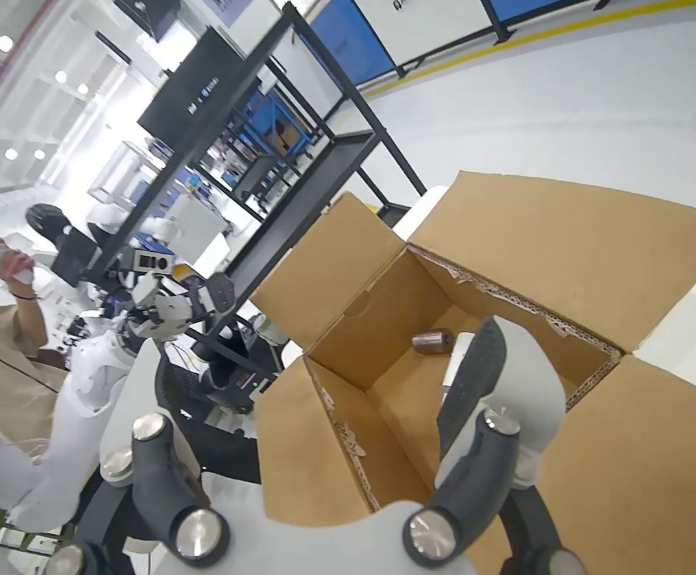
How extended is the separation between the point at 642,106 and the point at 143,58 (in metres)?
4.934

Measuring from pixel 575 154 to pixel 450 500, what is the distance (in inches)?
69.11

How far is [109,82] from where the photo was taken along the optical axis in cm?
396.0

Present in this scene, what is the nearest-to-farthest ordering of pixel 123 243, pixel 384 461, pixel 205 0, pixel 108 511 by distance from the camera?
1. pixel 108 511
2. pixel 384 461
3. pixel 123 243
4. pixel 205 0

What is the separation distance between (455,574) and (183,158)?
0.848m

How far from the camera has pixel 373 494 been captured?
285mm

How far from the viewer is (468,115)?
2.153 meters

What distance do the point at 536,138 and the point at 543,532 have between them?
1.941m

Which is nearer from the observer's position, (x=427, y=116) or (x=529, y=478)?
(x=529, y=478)

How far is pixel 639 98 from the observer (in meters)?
1.325

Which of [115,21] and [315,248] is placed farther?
[115,21]

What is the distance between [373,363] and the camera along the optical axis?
53.3 cm

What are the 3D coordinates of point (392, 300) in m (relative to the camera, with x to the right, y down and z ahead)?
(0.068, 0.027, 0.496)

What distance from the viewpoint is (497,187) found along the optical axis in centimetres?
38.4

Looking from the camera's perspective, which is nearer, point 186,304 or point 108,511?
point 108,511

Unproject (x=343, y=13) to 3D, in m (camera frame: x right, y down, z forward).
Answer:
(-0.046, -2.627, 3.043)

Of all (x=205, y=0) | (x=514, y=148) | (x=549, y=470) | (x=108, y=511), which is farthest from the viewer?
(x=205, y=0)

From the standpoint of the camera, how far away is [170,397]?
90 millimetres

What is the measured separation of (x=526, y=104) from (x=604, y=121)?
0.518 metres

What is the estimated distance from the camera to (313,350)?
474 millimetres

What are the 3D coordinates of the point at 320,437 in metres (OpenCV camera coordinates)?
(-0.032, 0.175, 0.346)

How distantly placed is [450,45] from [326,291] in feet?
10.556

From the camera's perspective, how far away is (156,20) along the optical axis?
10.132 ft
